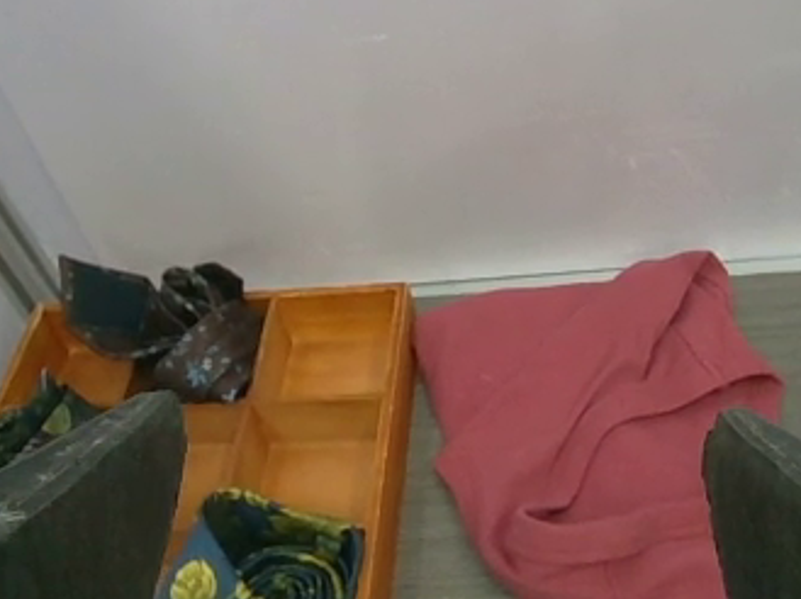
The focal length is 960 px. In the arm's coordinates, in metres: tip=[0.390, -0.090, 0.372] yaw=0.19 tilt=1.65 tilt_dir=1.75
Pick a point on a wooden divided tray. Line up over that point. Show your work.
Wooden divided tray: at (317, 434)
Going straight down, the gripper lands: below the picture
Offset right in the picture ≈ -0.131 m
Offset up in the picture ≈ 0.258 m
Picture right, in the arm's axes = (cos(yaw), sin(yaw)) = (cos(0.19), sin(0.19)) = (0.982, 0.189)
Picture up, in the arm's axes = (-sin(yaw), cos(yaw)) = (-0.189, 0.982)
Move = offset right × picture right + offset up × picture up = -0.131 × (0.982, 0.189) + 0.258 × (-0.189, 0.982) = (-0.177, 0.229) m
Target = tip + move = (0.390, -0.090) + (-0.177, 0.229) = (0.213, 0.139) m
Distance to move = √((-0.177)² + 0.229²) = 0.289 m
Lined up to begin with (within 0.02 m)? 0.289 ≥ 0.02, so no
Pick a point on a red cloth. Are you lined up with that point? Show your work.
Red cloth: at (578, 393)
Going straight down, the gripper lands: below the picture
Offset right in the picture ≈ 0.028 m
Offset up in the picture ≈ 0.257 m
Picture right, in the arm's axes = (cos(yaw), sin(yaw)) = (cos(0.19), sin(0.19)) = (0.982, 0.189)
Picture up, in the arm's axes = (-sin(yaw), cos(yaw)) = (-0.189, 0.982)
Move = offset right × picture right + offset up × picture up = 0.028 × (0.982, 0.189) + 0.257 × (-0.189, 0.982) = (-0.021, 0.258) m
Target = tip + move = (0.390, -0.090) + (-0.021, 0.258) = (0.369, 0.168) m
Distance to move = √((-0.021)² + 0.258²) = 0.259 m
Lined up (within 0.02 m)? 0.259 ≥ 0.02, so no
